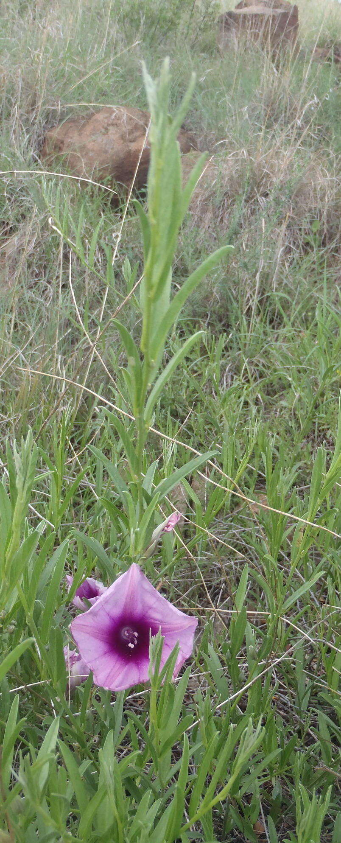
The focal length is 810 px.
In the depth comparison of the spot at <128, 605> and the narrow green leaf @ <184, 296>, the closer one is the narrow green leaf @ <184, 296>.
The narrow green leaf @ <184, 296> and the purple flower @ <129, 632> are 237 mm apart.
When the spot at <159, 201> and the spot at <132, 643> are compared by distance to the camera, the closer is the spot at <159, 201>.
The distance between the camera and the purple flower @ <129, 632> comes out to 507 mm.
